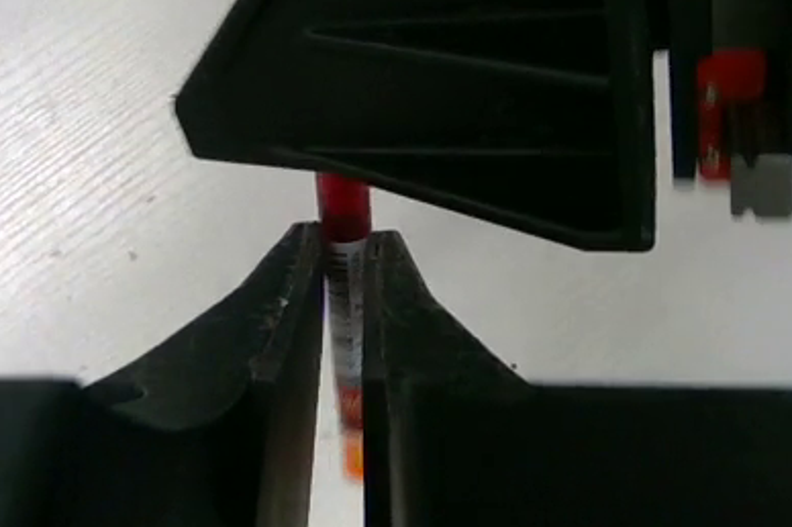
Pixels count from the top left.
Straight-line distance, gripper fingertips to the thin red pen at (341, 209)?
0.8 cm
